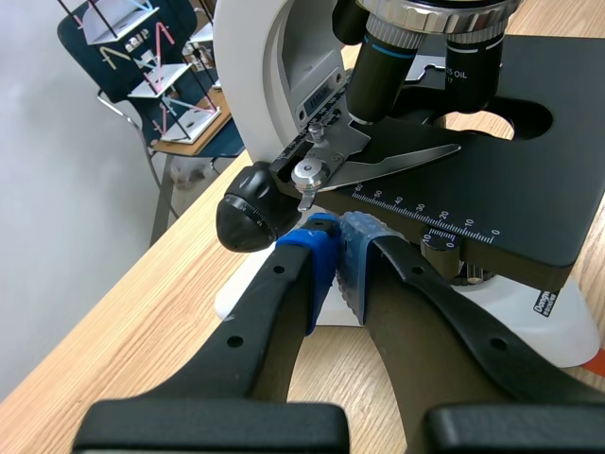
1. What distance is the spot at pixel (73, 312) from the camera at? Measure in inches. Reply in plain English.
From the lens, the spot at pixel (73, 312) is about 45.3 inches away.
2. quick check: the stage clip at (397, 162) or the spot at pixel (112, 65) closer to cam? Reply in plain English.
Between the stage clip at (397, 162) and the spot at pixel (112, 65), the one more in the foreground is the stage clip at (397, 162).
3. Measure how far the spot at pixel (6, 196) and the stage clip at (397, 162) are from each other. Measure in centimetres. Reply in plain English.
The direct distance between the spot at pixel (6, 196) and the stage clip at (397, 162) works out to 118.5 centimetres.
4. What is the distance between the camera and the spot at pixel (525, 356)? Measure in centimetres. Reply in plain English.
Relative to the camera, the spot at pixel (525, 356) sits at a depth of 6.7 centimetres.
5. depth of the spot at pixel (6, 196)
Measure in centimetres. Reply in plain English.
The depth of the spot at pixel (6, 196) is 99.2 centimetres.
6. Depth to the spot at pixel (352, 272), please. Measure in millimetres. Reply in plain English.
The distance between the lens and the spot at pixel (352, 272) is 124 millimetres.
